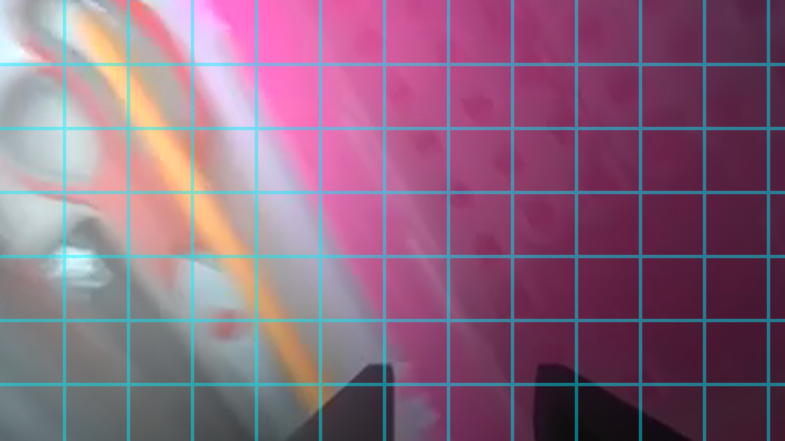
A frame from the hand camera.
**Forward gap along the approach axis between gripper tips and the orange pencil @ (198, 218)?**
3.7 inches.

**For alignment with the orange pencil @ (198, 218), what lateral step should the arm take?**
2.7 inches left.

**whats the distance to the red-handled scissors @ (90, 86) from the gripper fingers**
6.5 inches.

